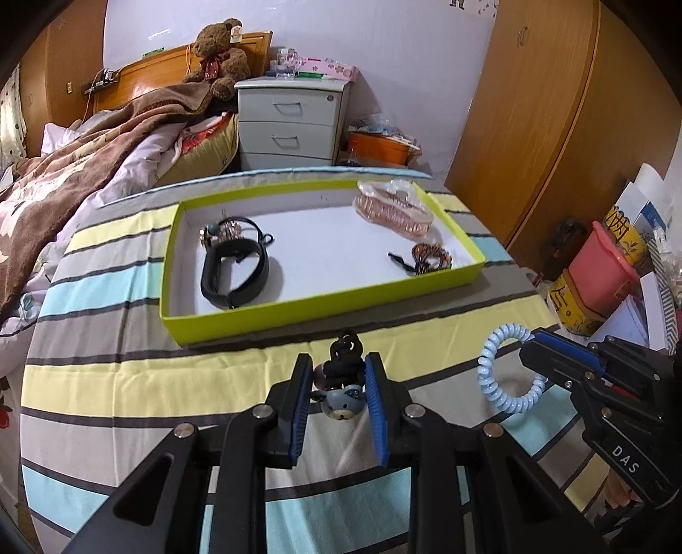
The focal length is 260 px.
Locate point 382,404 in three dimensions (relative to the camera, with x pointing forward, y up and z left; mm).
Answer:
(81, -37, -15)

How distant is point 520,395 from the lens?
171 millimetres

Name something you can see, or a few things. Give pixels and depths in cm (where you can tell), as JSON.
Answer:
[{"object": "green tray", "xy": [264, 315], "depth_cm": 16.6}, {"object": "black bear-charm hair tie", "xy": [344, 384]}]

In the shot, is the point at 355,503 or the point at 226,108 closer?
the point at 355,503

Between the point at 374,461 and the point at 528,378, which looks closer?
the point at 374,461

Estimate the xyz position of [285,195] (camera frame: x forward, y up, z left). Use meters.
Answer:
(0.264, 0.105, 0.055)

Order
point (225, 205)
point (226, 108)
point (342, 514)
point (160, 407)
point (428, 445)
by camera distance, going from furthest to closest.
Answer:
point (226, 108), point (225, 205), point (160, 407), point (342, 514), point (428, 445)

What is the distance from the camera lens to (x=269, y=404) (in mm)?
81

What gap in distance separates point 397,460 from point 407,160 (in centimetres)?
127.4

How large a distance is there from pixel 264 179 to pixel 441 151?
127.5 cm

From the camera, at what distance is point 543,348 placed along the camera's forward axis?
0.362 ft

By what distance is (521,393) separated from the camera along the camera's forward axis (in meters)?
0.172

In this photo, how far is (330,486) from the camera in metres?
0.123

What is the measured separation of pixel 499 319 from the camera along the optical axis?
0.720ft

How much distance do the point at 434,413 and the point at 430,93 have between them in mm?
1443

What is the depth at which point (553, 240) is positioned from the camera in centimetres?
61.0

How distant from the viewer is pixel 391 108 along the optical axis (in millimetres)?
1068

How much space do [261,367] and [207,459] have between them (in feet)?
0.344
